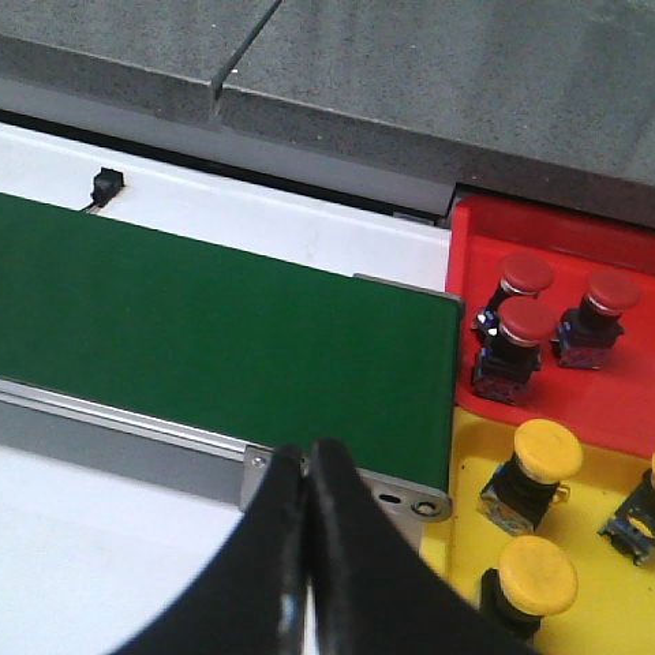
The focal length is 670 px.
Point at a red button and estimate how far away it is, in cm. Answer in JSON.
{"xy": [528, 273], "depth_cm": 47.2}
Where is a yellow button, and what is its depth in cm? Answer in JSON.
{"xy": [536, 573], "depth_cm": 32.0}
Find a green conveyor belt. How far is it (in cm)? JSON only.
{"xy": [255, 348], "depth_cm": 40.7}
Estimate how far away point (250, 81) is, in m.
0.582
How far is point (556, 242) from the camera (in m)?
0.608
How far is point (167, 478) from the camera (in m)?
0.417
